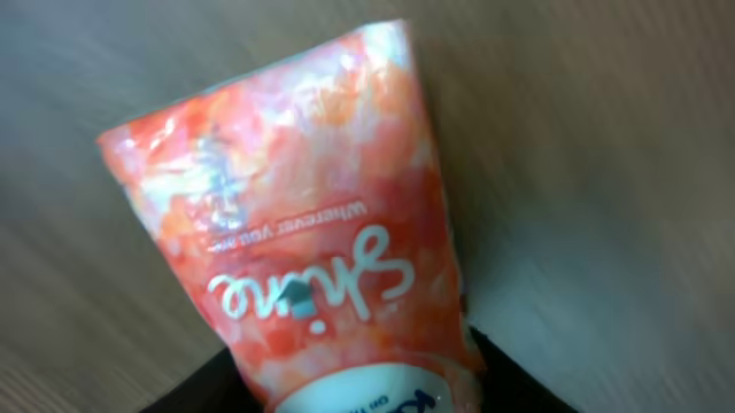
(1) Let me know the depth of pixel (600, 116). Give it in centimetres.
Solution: Around 7.7 cm.
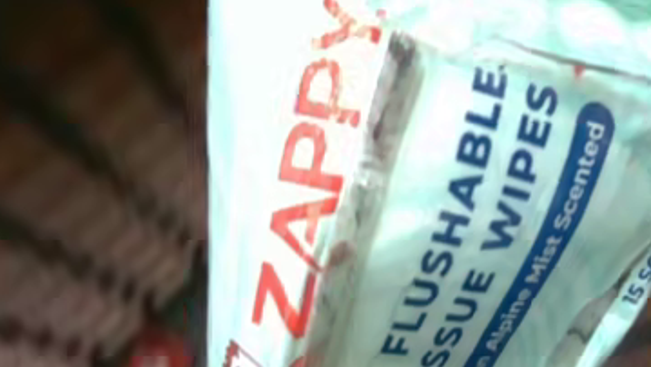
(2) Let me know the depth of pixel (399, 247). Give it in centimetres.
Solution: Around 6.5 cm.
